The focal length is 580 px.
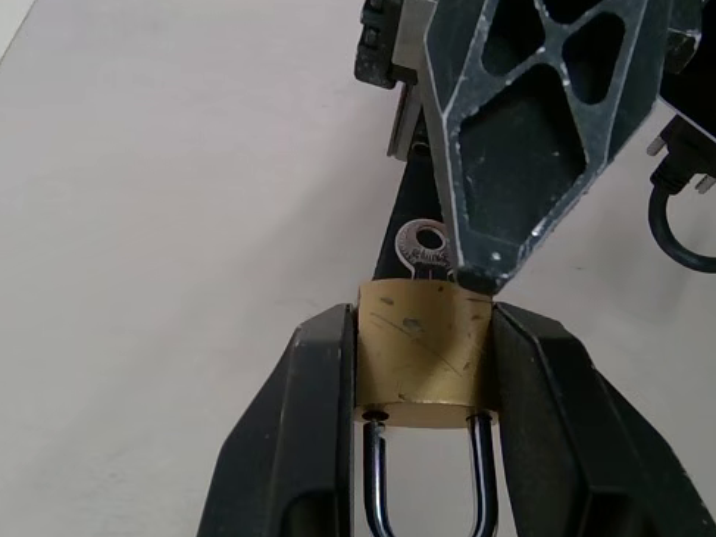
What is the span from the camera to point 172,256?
0.24 metres

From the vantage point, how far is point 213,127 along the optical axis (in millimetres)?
282

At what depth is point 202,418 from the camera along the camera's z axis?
19.9 centimetres

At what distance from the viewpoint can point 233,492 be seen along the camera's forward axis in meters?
0.06

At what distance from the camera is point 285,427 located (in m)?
0.07

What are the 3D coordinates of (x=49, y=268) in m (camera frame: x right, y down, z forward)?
(-0.126, 0.000, 0.237)

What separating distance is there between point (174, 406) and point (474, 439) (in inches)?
5.53

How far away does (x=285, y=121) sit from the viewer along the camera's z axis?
0.929ft

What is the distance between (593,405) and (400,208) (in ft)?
0.19

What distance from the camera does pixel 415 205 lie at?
0.377 ft

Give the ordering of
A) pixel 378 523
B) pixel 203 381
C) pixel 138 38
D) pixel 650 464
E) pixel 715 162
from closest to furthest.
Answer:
pixel 650 464, pixel 378 523, pixel 715 162, pixel 203 381, pixel 138 38

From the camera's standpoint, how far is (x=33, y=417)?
201 mm

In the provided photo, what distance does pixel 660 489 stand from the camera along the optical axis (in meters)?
0.06

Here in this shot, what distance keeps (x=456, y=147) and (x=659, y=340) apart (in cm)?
19.6

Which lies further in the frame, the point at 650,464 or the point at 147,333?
the point at 147,333

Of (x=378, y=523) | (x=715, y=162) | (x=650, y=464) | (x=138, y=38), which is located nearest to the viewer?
(x=650, y=464)

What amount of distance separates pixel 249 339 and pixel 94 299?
65mm

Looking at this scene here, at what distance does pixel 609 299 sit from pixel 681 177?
8.0cm

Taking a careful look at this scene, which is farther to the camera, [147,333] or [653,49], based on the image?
[147,333]

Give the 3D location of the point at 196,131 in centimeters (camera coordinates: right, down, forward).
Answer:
(-7.7, -6.5, 28.1)

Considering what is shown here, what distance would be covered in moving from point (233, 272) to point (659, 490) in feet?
0.64

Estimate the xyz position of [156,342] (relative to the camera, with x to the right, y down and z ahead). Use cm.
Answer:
(-7.5, 2.7, 21.7)

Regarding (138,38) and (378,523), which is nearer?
(378,523)
